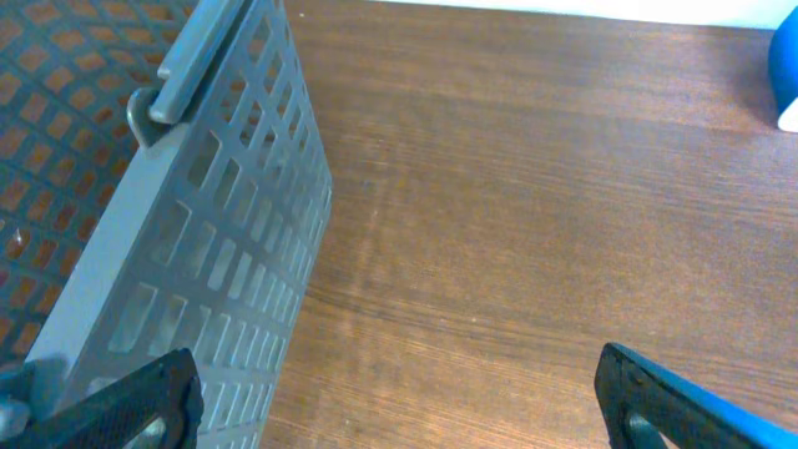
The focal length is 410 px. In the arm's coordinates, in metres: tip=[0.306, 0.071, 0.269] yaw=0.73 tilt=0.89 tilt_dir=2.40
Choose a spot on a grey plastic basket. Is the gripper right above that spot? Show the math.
Grey plastic basket: pixel (190, 275)
Where the gripper would land: (439, 400)
Error right in the image ~ -0.108 m
Error up in the image ~ 0.049 m
Image right, in the arm's axes = (cos(yaw), sin(yaw)) = (cos(0.73), sin(0.73)) = (0.745, 0.667)
Image up, in the arm's axes = (-sin(yaw), cos(yaw)) = (-0.667, 0.745)
Move = error right * image right + error up * image up = -0.108 * (0.745, 0.667) + 0.049 * (-0.667, 0.745) = (-0.113, -0.036) m
Goal = tip + move = (0.306, 0.071) + (-0.113, -0.036) = (0.193, 0.035) m
Distance to move = sqrt((-0.113)**2 + (-0.036)**2) = 0.119 m
Lined up (within 0.02 m)? 0.119 >= 0.02, so no
